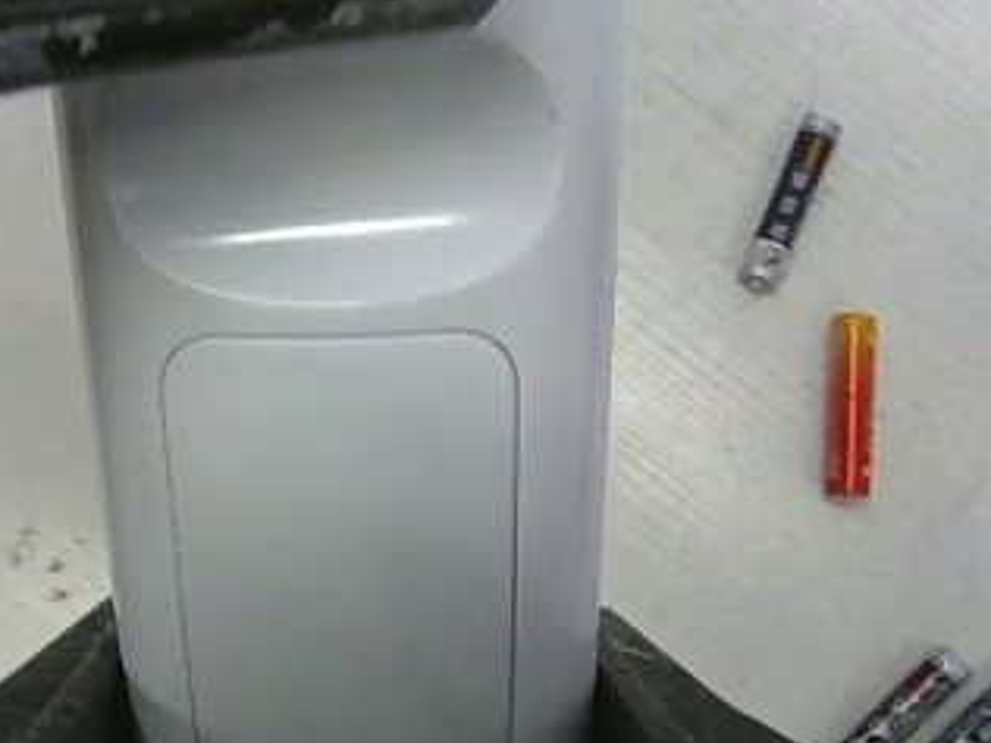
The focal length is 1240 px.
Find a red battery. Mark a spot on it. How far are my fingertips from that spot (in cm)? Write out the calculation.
Where the fingertips would meet: at (361, 628), depth ≈ 14.9 cm
Red battery: at (854, 333), depth ≈ 28.7 cm
Ahead = object depth − fingertip depth = 28.7 − 14.9 = 13.8 cm
Right of the fingertips ≈ 11.2 cm
Down from the fingertips ≈ -5.1 cm
Distance = √(ahead² + right² + down²) = √(13.8² + 11.2² + (-5.1)²) = 18.5 cm
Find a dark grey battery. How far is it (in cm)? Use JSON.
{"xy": [939, 678], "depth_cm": 27.9}
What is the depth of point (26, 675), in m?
0.11
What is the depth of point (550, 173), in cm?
9.1
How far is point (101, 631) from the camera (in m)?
0.13
